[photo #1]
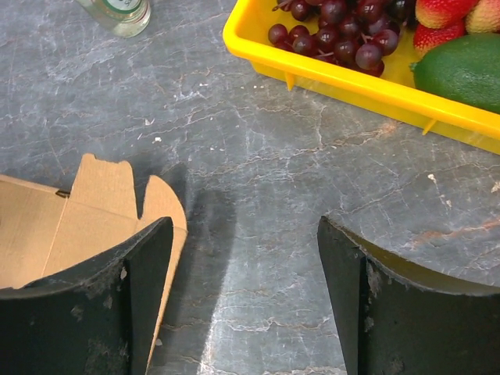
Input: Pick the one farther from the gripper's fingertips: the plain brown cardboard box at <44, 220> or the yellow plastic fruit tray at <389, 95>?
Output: plain brown cardboard box
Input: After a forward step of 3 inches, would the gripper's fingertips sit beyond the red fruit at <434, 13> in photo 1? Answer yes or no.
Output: No
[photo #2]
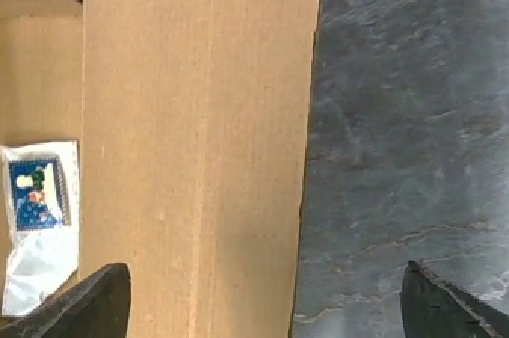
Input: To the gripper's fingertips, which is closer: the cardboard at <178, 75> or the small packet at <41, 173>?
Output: cardboard
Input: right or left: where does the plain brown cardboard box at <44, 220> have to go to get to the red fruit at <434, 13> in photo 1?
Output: right
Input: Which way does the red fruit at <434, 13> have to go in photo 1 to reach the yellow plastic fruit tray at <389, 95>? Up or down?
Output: down
